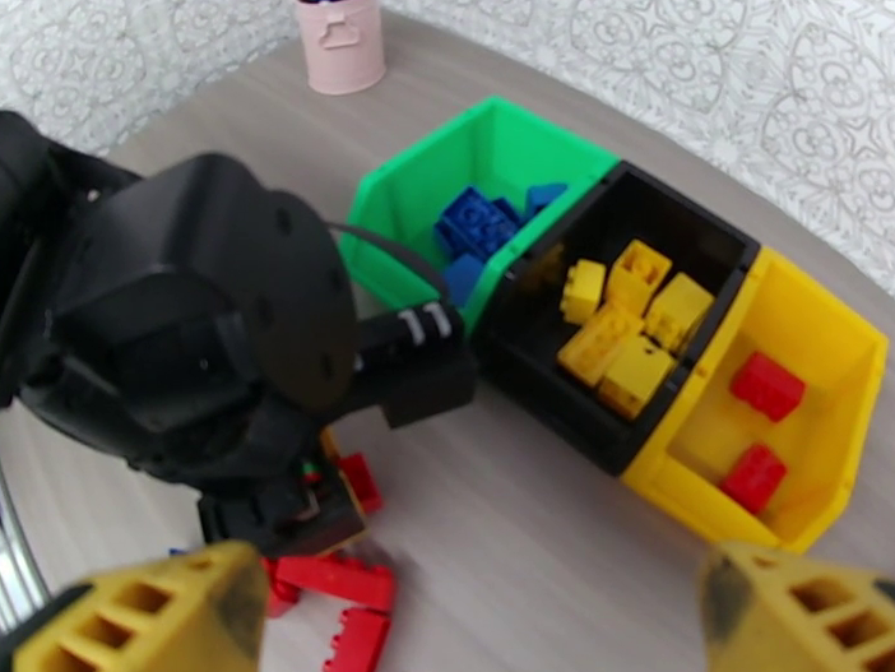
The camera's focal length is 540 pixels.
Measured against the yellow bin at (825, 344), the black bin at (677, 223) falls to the left in the image.
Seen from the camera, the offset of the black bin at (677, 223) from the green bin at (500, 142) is 4.9 in to the right, 3.1 in down and 2.8 in back.
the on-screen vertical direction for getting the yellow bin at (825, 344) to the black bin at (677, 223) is up
